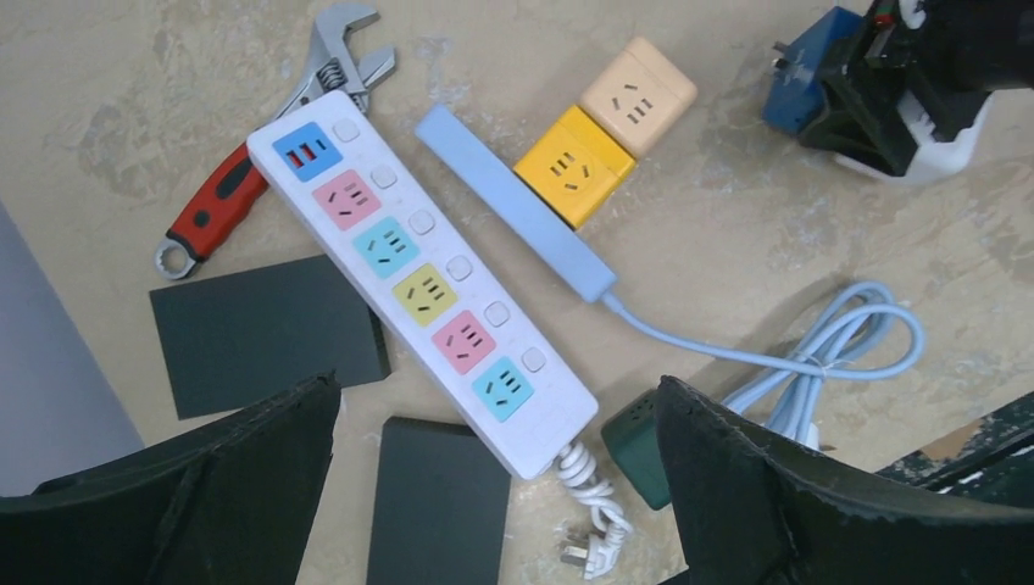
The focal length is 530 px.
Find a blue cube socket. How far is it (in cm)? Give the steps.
Position in the image: (306, 151)
Opposite edges: (292, 131), (322, 171)
Size in pixels = sqrt((322 - 292)**2 + (171 - 131)**2) = 50 px
Real size ~ 3.4 cm
Depth = focal length * real size / size in pixels = 530 * 3.4 / 50 = 36.0 cm
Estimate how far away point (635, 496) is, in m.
0.414
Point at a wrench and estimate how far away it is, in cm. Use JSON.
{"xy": [213, 213], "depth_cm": 39.0}
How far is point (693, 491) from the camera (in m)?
0.115
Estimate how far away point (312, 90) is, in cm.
38.8
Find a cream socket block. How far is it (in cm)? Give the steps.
Position in the image: (637, 98)
Opposite edges: (607, 131), (670, 63)
Size in pixels = sqrt((670 - 607)**2 + (131 - 63)**2) = 93 px
Real size ~ 5.7 cm
Depth = focal length * real size / size in pixels = 530 * 5.7 / 93 = 32.5 cm
